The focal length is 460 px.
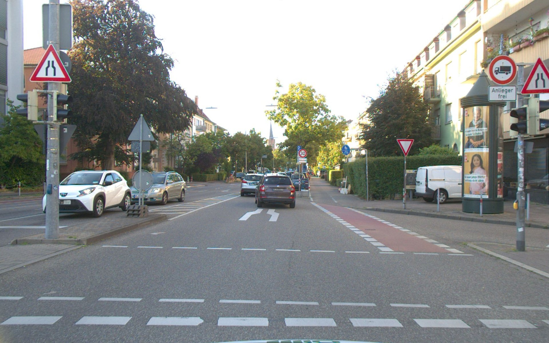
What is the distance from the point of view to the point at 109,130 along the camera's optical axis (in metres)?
39.2

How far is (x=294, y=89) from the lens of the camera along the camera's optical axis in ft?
146

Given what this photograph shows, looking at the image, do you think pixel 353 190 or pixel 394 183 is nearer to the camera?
pixel 394 183

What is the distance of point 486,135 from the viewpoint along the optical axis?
18.0m

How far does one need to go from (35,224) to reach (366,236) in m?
9.59

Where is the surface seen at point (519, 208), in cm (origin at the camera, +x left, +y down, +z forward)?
(-1021, 160, 1958)

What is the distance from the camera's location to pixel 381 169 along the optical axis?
26842 mm

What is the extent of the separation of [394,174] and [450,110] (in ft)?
37.7

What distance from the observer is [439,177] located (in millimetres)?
22994

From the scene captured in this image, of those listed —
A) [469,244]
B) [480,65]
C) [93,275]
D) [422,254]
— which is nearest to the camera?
[93,275]

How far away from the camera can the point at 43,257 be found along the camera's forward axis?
26.3 feet

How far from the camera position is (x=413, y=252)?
9525 millimetres

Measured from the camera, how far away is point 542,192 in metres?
21.5

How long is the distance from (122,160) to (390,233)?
3715 centimetres

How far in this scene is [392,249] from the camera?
990 cm

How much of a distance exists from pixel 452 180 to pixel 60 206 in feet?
58.0

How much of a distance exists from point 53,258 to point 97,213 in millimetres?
7287

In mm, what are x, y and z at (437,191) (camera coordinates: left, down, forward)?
(-6508, 883, 18893)

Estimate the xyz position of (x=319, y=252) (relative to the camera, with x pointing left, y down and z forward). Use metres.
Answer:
(-0.82, 1.62, 9.35)

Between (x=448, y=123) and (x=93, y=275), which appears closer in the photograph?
(x=93, y=275)

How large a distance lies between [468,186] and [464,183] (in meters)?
0.36

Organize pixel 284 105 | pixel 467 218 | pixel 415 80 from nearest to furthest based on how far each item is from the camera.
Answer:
pixel 467 218
pixel 415 80
pixel 284 105

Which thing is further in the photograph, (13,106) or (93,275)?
(13,106)
